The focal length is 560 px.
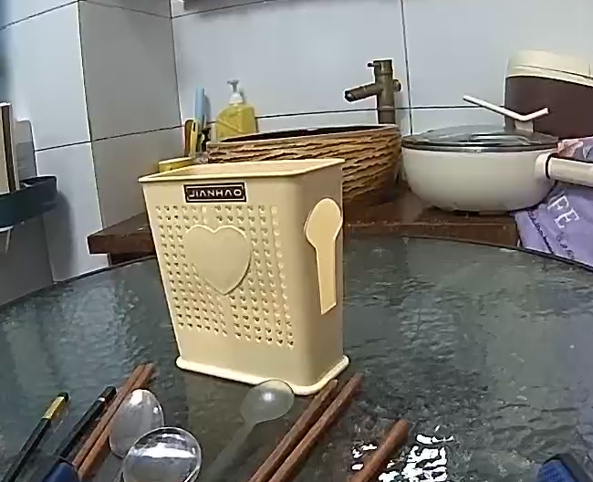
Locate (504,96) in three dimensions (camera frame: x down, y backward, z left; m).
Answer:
(-0.320, -1.130, -0.444)

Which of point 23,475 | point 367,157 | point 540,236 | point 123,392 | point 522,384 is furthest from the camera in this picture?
point 367,157

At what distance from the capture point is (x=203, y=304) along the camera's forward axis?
0.417 meters

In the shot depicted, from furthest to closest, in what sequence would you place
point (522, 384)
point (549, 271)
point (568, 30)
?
point (568, 30), point (549, 271), point (522, 384)

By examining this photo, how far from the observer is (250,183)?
36.1 cm

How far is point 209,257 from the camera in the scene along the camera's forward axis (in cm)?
39.7

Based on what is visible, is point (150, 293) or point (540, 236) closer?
point (150, 293)

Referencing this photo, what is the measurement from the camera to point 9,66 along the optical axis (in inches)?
43.40

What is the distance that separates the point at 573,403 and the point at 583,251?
52.6 cm

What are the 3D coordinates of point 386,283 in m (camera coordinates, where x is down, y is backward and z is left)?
(0.047, -0.619, -0.100)

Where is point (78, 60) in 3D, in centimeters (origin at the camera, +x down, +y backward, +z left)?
(-37.8, -105.4, 44.6)

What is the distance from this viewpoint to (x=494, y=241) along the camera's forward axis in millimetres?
858

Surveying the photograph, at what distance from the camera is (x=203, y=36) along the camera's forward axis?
1.394 meters

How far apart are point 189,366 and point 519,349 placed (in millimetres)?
270

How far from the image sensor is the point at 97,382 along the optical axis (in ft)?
1.427

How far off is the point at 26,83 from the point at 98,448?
1.025 metres

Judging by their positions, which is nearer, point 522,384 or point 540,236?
point 522,384

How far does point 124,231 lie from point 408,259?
0.610 meters

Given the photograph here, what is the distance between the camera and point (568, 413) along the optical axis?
323 mm

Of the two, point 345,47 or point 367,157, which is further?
point 345,47

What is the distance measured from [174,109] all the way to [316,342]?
1174mm

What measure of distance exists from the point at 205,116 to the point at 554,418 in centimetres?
125.7

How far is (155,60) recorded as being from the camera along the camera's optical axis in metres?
1.330
